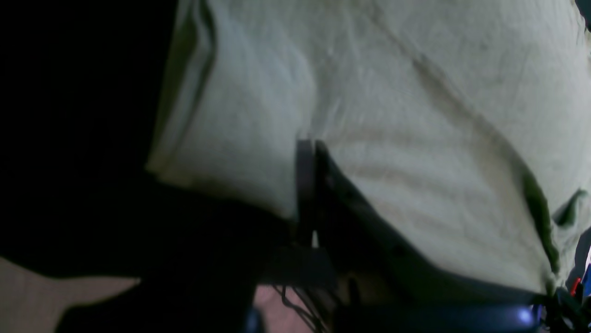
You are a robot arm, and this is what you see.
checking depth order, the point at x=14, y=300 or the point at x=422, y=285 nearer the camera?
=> the point at x=422, y=285
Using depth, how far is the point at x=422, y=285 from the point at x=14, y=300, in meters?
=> 0.145 m
